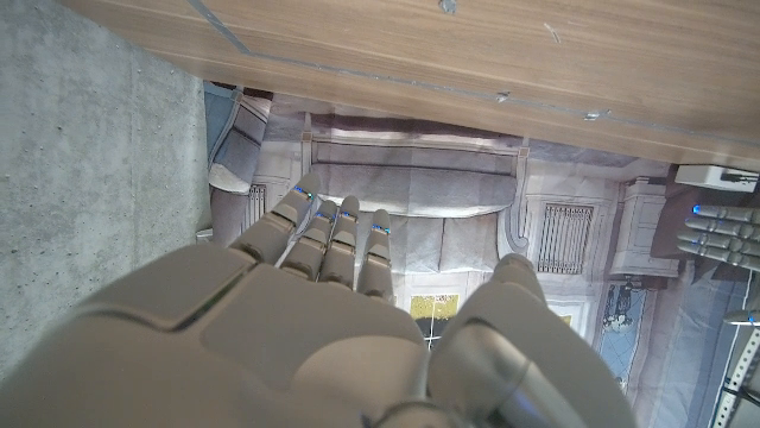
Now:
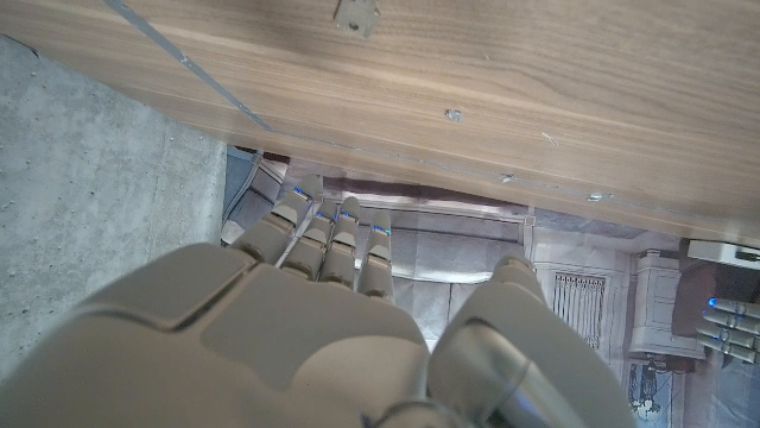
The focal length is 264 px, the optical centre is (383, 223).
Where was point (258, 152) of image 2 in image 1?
[237, 88]
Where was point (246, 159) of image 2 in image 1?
[225, 96]
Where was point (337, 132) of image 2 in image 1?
[321, 47]
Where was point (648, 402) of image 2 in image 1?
[622, 317]
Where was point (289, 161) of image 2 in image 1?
[272, 97]
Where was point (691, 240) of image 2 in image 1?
[680, 166]
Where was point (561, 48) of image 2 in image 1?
out of view
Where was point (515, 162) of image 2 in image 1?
[513, 73]
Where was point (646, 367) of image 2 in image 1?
[623, 287]
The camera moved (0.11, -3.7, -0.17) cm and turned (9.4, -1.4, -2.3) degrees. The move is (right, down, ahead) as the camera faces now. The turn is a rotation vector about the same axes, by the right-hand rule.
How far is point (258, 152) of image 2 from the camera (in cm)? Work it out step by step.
Match in image 1: (237, 88)
Lens distortion: small, but non-square pixels can throw off triangulation
Depth ≈ 71.9 cm
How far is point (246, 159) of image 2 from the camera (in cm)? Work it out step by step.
Match in image 1: (225, 96)
Lens distortion: small, but non-square pixels can throw off triangulation
Depth ≈ 71.7 cm
